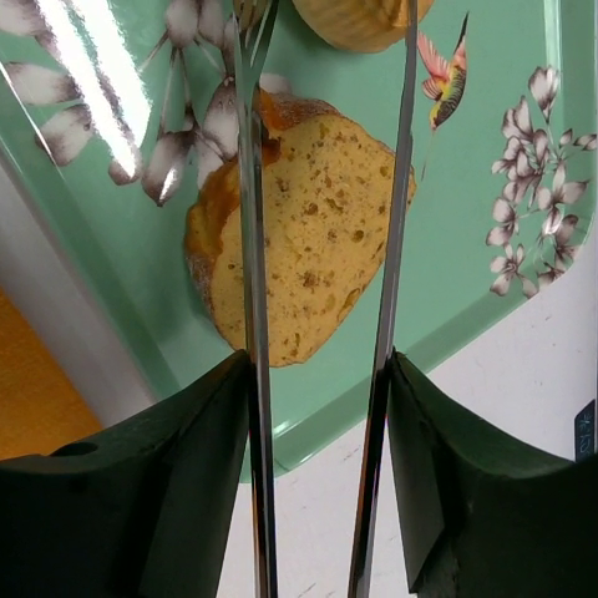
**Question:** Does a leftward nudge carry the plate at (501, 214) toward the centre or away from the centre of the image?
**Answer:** Toward the centre

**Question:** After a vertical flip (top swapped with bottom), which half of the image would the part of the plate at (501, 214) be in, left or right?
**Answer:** Right

